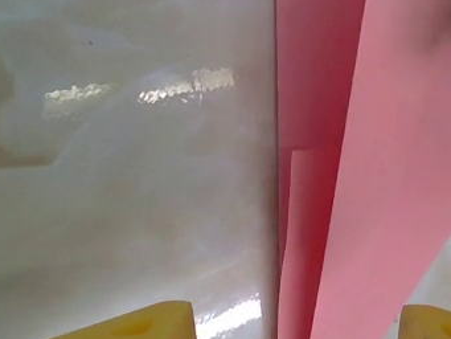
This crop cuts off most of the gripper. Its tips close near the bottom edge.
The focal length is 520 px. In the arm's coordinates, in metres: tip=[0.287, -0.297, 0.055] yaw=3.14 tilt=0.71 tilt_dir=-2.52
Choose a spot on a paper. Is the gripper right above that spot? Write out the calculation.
Paper: at (389, 139)
Spot straight below the gripper: (203, 270)
Error right in the image ≈ 0.058 m
Error up in the image ≈ 0.030 m
Image right, in the arm's axes = (cos(yaw), sin(yaw)) = (cos(3.14), sin(3.14)) = (-1.000, 0.002)
Image up, in the arm's axes = (-sin(yaw), cos(yaw)) = (-0.002, -1.000)
Move = error right × image right + error up × image up = 0.058 × (-1.000, 0.002) + 0.030 × (-0.002, -1.000) = (-0.058, -0.030) m
New position = tip + move = (0.287, -0.297) + (-0.058, -0.030) = (0.229, -0.327) m
Length of the move = √((-0.058)² + (-0.030)²) = 0.065 m
Lined up (within 0.02 m)? 0.065 ≥ 0.02, so no
